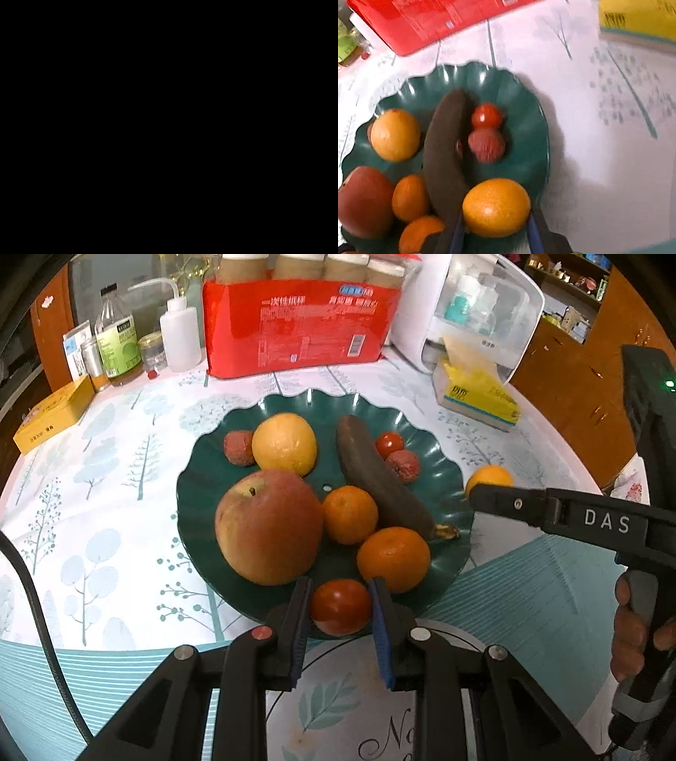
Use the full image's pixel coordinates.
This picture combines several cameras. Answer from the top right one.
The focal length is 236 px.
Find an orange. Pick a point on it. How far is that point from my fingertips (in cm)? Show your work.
Where the fingertips would meet: at (497, 217), depth ≈ 12.9 cm
Orange: at (496, 207), depth ≈ 10.6 cm
Ahead = object depth - fingertip depth = 10.6 - 12.9 = -2.3 cm
Right of the fingertips ≈ 0.0 cm
Down from the fingertips ≈ -1.1 cm
Total distance = sqrt(ahead^2 + right^2 + down^2) = sqrt((-2.3)^2 + 0.0^2 + (-1.1)^2) = 2.5 cm
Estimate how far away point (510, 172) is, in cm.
19.4
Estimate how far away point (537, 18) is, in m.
0.296
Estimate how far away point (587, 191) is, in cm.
17.4
